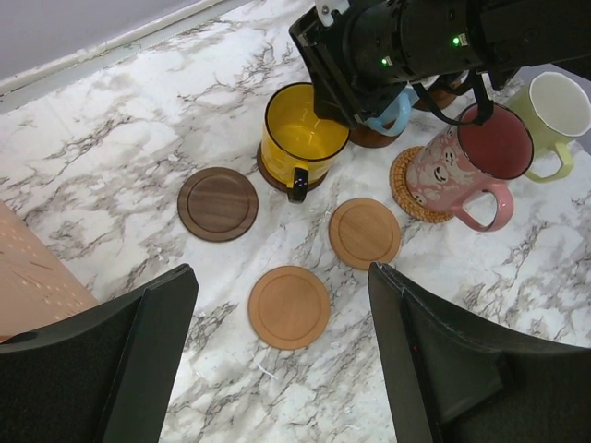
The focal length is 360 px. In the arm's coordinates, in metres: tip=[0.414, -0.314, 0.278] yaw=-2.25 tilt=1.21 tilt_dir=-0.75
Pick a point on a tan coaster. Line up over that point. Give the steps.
Tan coaster: at (288, 302)
Where the gripper would land: (246, 318)
Error right in the picture ≈ 0.045 m
Error up in the picture ≈ 0.018 m
Picture right, in the arm's axes = (cos(yaw), sin(yaw)) = (cos(-2.25), sin(-2.25)) = (-0.628, -0.778)
Picture up, in the arm's axes = (-sin(yaw), cos(yaw)) = (0.778, -0.628)
Move = error right * picture right + error up * picture up = 0.045 * (-0.628, -0.778) + 0.018 * (0.778, -0.628) = (-0.014, -0.046) m
Goal = tip + move = (0.414, -0.314) + (-0.014, -0.046) = (0.400, -0.360) m
Length of the move = sqrt((-0.014)^2 + (-0.046)^2) = 0.048 m
Lined up to begin with (within 0.02 m)? 0.048 >= 0.02, so no
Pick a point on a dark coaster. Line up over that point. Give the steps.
Dark coaster: at (218, 200)
Where the gripper would land: (246, 318)
Error right in the picture ≈ -0.037 m
Error up in the picture ≈ 0.129 m
Picture right, in the arm's axes = (cos(yaw), sin(yaw)) = (cos(-2.25), sin(-2.25)) = (-0.628, -0.778)
Picture up, in the arm's axes = (-sin(yaw), cos(yaw)) = (0.778, -0.628)
Move = error right * picture right + error up * picture up = -0.037 * (-0.628, -0.778) + 0.129 * (0.778, -0.628) = (0.124, -0.052) m
Goal = tip + move = (0.414, -0.314) + (0.124, -0.052) = (0.538, -0.366) m
Length of the move = sqrt(0.124^2 + (-0.052)^2) = 0.134 m
Lined up to begin with (within 0.02 m)? 0.134 >= 0.02, so no
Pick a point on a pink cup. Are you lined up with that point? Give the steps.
Pink cup: at (471, 161)
Where the gripper would land: (246, 318)
Error right in the picture ≈ 0.205 m
Error up in the picture ≈ 0.141 m
Picture right, in the arm's axes = (cos(yaw), sin(yaw)) = (cos(-2.25), sin(-2.25)) = (-0.628, -0.778)
Picture up, in the arm's axes = (-sin(yaw), cos(yaw)) = (0.778, -0.628)
Move = error right * picture right + error up * picture up = 0.205 * (-0.628, -0.778) + 0.141 * (0.778, -0.628) = (-0.019, -0.248) m
Goal = tip + move = (0.414, -0.314) + (-0.019, -0.248) = (0.395, -0.562) m
Length of the move = sqrt((-0.019)^2 + (-0.248)^2) = 0.249 m
Lined up (within 0.02 m)? 0.249 >= 0.02, so no
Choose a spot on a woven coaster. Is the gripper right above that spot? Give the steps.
Woven coaster: at (401, 193)
Where the gripper would land: (246, 318)
Error right in the picture ≈ 0.188 m
Error up in the picture ≈ 0.156 m
Picture right, in the arm's axes = (cos(yaw), sin(yaw)) = (cos(-2.25), sin(-2.25)) = (-0.628, -0.778)
Picture up, in the arm's axes = (-sin(yaw), cos(yaw)) = (0.778, -0.628)
Move = error right * picture right + error up * picture up = 0.188 * (-0.628, -0.778) + 0.156 * (0.778, -0.628) = (0.003, -0.244) m
Goal = tip + move = (0.414, -0.314) + (0.003, -0.244) = (0.417, -0.558) m
Length of the move = sqrt(0.003^2 + (-0.244)^2) = 0.244 m
Lined up (within 0.02 m)? 0.244 >= 0.02, so no
